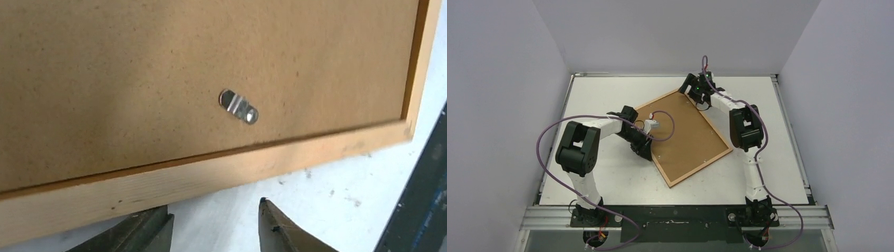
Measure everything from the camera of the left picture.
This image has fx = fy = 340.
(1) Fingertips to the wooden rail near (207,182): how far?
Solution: 1.1 centimeters
